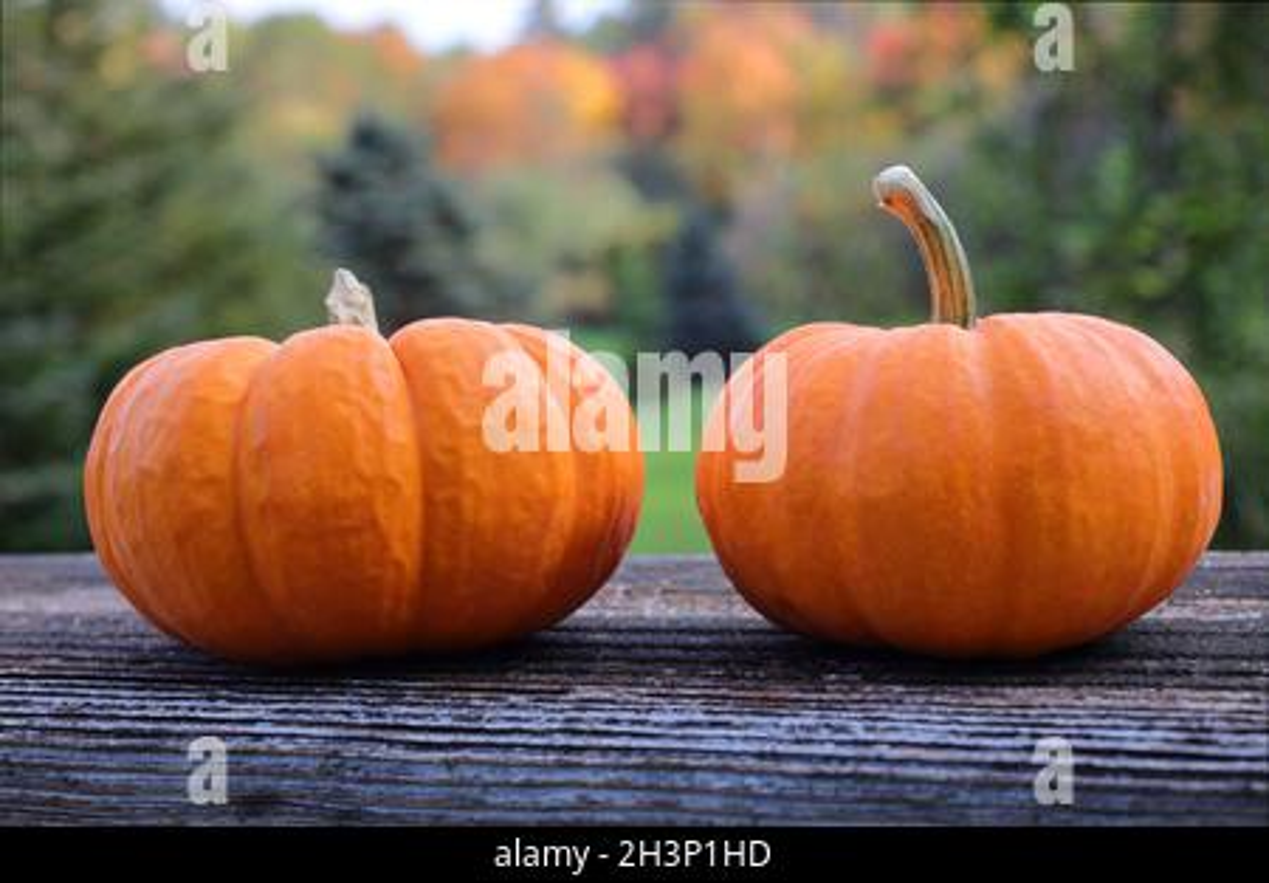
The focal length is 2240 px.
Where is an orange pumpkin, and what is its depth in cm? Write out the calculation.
Pixel: (356, 489)
Edges: (86, 495), (638, 483)
Size in pixels = √((638 − 86)² + (495 − 483)²) = 552 px
Real size ≈ 9.0 cm
Depth = focal length × real size / size in pixels = 2240 × 9.0 / 552 = 36.5 cm
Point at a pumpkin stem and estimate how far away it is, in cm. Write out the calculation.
Pixel: (932, 244)
Edges: (892, 167), (971, 325)
Size in pixels = √((971 − 892)² + (325 − 167)²) = 177 px
Real size ≈ 2.9 cm
Depth = focal length × real size / size in pixels = 2240 × 2.9 / 177 = 36.7 cm
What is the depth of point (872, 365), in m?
0.363
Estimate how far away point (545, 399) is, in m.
0.367
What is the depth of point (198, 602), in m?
0.362
